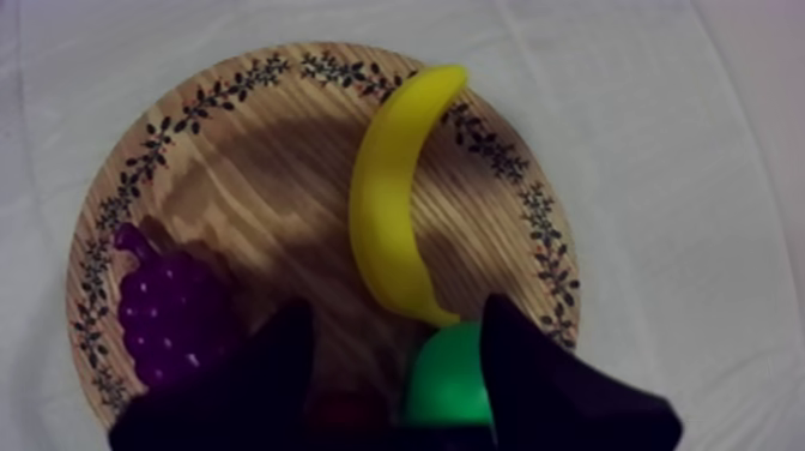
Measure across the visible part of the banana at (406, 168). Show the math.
Actual span ≈ 12.3 cm
Endpoints: (402, 314), (409, 79)
Span in pixels = sqrt((409 - 402)^2 + (314 - 79)^2) = 235 px
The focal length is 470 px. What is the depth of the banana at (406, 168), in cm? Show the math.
Distance = focal length * actual span / span in pixels = 470 * 12.3 / 235 = 24.6 cm
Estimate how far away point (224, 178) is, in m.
0.245
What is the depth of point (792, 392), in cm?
31.2
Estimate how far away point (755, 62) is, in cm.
32.6
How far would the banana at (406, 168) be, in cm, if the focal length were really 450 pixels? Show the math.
Distance = focal length * actual span / span in pixels = 450 * 12.3 / 235 = 23.6 cm
